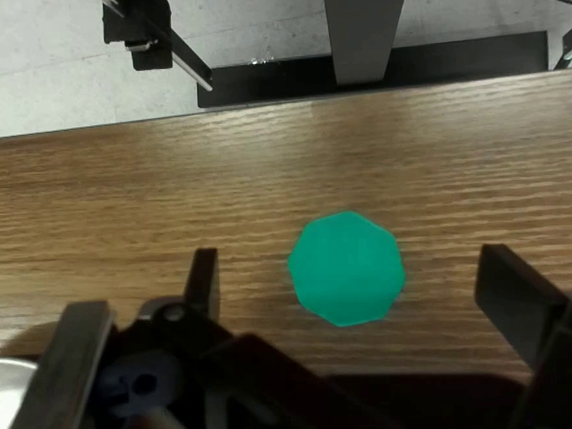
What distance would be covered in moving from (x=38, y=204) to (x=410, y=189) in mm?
179

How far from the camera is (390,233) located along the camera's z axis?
0.21 m

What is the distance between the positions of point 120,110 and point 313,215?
0.89m

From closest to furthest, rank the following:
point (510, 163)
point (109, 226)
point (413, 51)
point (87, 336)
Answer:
point (87, 336) < point (510, 163) < point (109, 226) < point (413, 51)

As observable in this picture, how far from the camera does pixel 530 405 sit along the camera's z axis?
0.08 m

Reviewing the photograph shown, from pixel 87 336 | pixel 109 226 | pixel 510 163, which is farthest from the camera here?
pixel 109 226

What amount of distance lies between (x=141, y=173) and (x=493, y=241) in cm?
16.2

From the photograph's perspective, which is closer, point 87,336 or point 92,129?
point 87,336

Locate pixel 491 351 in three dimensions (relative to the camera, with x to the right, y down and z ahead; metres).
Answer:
(0.087, 0.059, 0.208)

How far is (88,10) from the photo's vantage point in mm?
990

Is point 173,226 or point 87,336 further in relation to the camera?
point 173,226

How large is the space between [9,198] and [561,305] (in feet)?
0.78

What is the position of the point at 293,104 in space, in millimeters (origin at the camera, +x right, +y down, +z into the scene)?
(3, -50, 218)

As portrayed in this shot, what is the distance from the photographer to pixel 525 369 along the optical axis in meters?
0.21

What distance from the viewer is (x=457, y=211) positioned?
21.0cm

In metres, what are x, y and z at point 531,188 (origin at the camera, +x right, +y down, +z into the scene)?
(0.103, -0.011, 0.205)

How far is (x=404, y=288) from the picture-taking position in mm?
212

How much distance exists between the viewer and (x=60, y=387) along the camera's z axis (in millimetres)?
88

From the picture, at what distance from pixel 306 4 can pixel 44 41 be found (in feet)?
1.87

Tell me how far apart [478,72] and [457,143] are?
2.294 feet

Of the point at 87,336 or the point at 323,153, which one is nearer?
the point at 87,336

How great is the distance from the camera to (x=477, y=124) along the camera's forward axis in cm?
20.8

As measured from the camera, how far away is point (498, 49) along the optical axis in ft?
2.69
